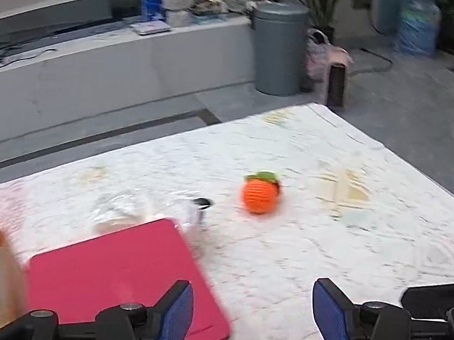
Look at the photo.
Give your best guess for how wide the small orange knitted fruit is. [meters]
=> ~0.043 metres
